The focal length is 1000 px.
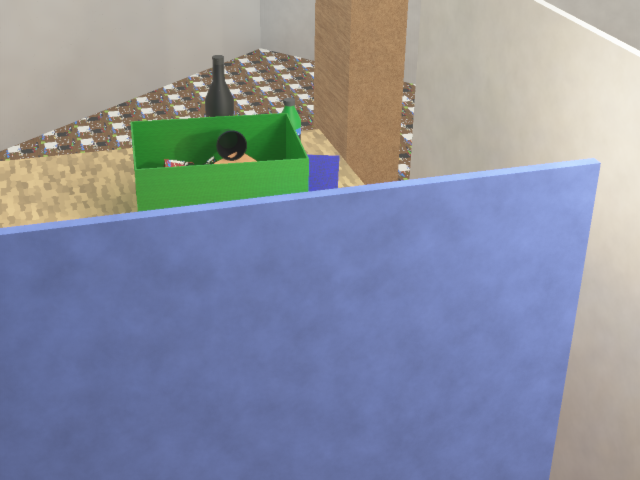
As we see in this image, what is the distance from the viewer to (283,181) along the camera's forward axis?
91.96 inches

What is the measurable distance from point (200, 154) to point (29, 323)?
1260 millimetres

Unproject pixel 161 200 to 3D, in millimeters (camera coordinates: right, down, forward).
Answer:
(-365, -91, 2297)

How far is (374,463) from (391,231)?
44.3 cm

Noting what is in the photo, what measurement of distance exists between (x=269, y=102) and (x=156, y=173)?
11.208ft

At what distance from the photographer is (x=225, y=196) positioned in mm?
2325

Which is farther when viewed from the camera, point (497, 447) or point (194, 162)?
point (194, 162)

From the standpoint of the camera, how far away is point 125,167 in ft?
8.779

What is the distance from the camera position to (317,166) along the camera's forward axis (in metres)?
2.700

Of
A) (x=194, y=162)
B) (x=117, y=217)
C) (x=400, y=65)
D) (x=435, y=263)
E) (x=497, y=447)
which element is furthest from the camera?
(x=400, y=65)

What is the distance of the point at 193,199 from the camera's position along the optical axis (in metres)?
2.312

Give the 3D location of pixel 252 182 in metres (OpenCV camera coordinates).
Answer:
(-0.157, -0.134, 2.321)

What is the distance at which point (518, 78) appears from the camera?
236.9cm

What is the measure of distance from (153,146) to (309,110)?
119.48 inches

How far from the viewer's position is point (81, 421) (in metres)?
1.472

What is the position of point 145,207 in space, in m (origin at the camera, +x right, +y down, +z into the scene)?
(-0.402, -0.075, 2.298)

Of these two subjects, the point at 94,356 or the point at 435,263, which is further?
the point at 435,263

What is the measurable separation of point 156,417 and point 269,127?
1.218 meters

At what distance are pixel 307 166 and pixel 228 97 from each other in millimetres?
389

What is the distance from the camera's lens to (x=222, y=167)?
2289 millimetres

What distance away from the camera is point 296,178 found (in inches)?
92.08

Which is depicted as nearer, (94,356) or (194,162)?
(94,356)

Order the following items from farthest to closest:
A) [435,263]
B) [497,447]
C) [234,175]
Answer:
[234,175] → [497,447] → [435,263]
